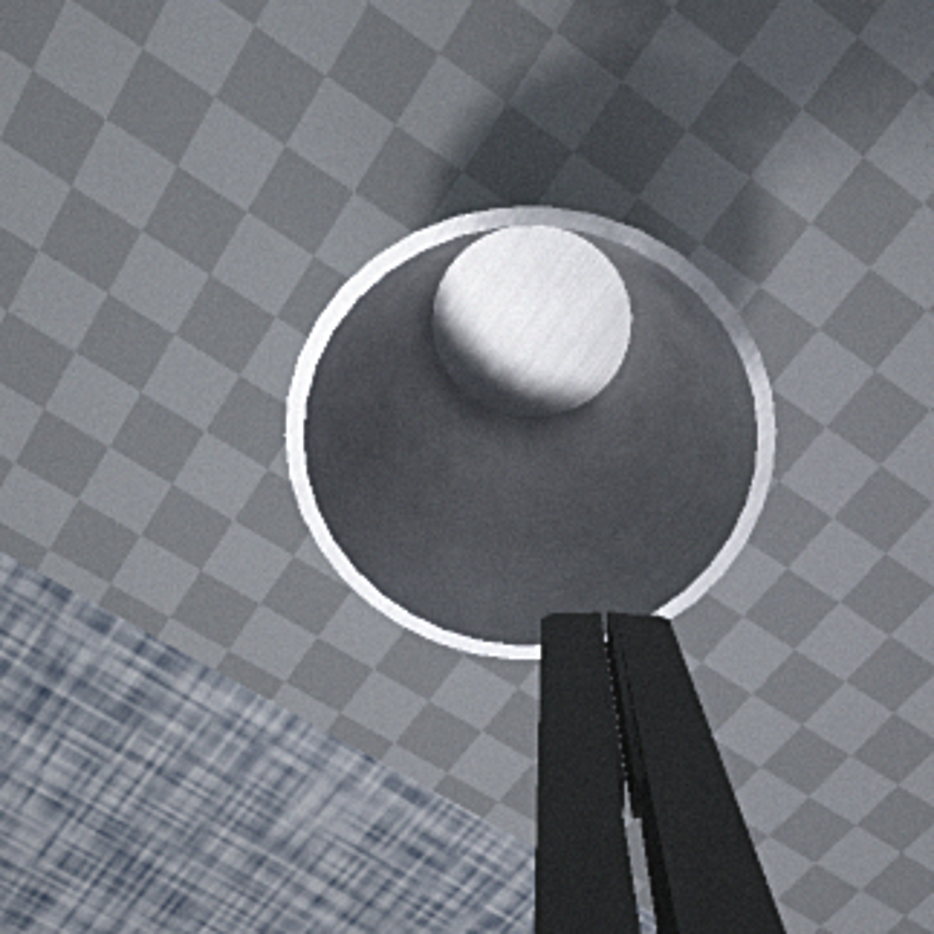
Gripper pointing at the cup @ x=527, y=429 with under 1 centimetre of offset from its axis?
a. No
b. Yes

a

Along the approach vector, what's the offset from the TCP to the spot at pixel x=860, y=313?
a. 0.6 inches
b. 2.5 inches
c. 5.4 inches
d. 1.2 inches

c

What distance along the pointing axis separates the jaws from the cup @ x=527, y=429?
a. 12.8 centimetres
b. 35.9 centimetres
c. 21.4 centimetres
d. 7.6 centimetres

a

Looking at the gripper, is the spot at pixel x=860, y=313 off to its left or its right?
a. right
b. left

a

